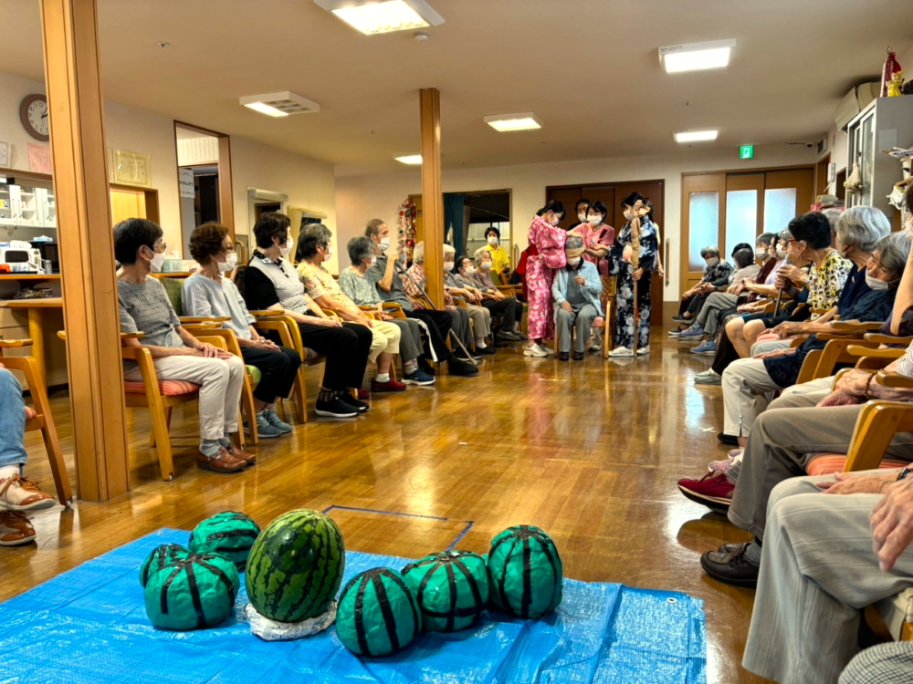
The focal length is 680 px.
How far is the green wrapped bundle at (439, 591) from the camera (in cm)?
153.8
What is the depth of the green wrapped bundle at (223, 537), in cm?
180.2
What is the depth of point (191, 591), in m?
1.553
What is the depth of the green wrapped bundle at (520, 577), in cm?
159.7
